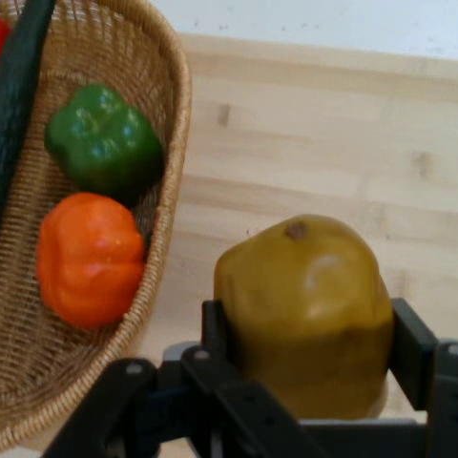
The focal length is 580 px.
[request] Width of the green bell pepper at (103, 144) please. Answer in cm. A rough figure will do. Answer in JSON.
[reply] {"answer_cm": 8}
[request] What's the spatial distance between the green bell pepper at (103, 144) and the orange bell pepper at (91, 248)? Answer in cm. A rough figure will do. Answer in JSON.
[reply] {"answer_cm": 7}
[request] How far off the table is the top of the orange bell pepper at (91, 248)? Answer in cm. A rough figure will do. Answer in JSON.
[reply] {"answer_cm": 8}
